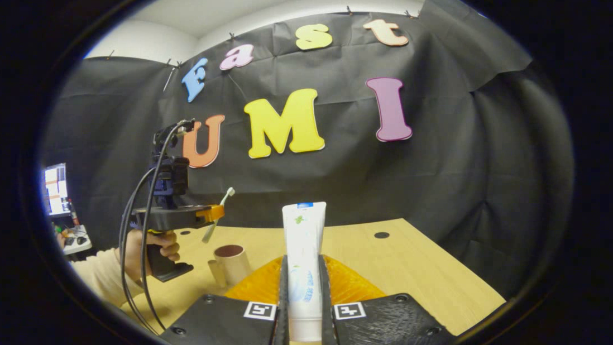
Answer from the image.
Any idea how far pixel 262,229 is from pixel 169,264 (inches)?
About 22.5 inches
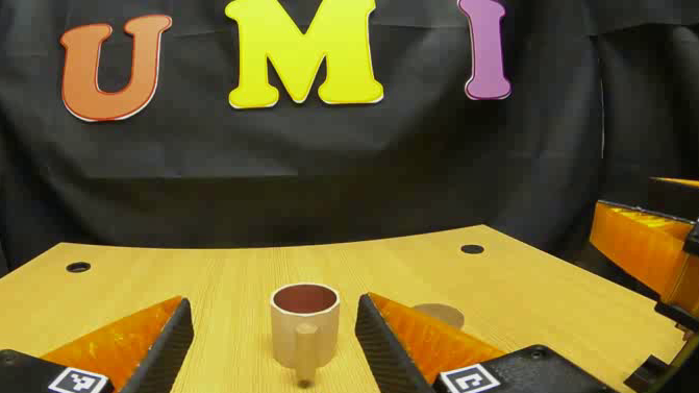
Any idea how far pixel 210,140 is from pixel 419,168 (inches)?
About 18.7 inches
